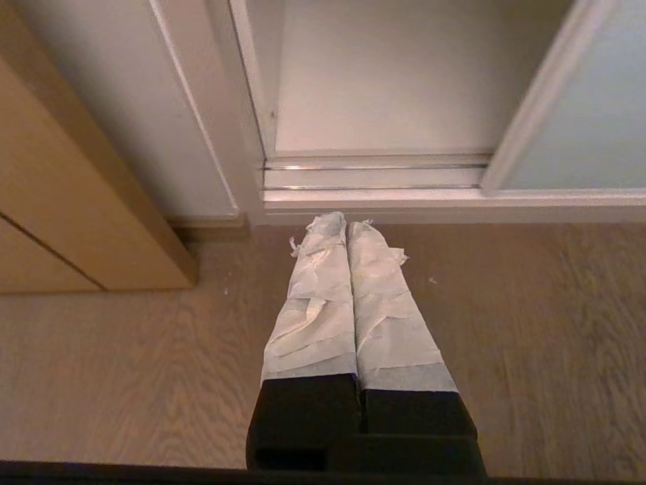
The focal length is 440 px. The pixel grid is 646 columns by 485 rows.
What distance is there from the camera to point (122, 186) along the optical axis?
48.2 cm

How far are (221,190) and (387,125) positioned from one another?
333mm

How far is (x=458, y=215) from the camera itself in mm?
796

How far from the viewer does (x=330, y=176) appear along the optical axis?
774mm

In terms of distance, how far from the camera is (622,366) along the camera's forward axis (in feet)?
2.29

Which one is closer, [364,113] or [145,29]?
[145,29]

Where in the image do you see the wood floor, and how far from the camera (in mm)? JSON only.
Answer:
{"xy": [71, 378], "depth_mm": 700}

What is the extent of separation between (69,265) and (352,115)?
544 millimetres

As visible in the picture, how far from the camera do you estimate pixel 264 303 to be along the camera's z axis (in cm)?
75.0

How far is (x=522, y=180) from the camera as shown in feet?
2.42

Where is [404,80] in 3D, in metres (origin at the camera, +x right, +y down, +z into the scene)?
(0.157, -0.311, 0.854)

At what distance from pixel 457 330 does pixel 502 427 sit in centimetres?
15.4

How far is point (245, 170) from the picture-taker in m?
0.66

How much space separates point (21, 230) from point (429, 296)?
24.08 inches

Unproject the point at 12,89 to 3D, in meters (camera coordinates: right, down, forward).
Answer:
(-0.241, -0.119, 0.327)

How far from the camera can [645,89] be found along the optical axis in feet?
1.81

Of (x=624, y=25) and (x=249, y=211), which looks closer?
(x=624, y=25)

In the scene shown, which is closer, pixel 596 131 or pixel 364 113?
pixel 596 131
